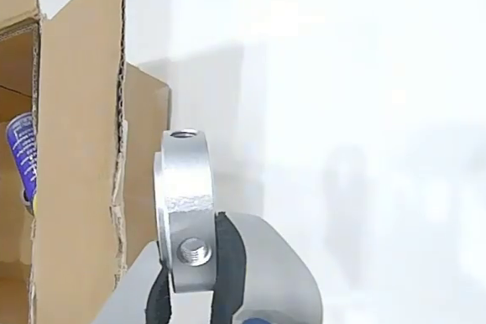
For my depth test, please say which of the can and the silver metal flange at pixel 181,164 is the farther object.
the can

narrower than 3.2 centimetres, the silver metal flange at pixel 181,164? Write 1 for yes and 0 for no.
1

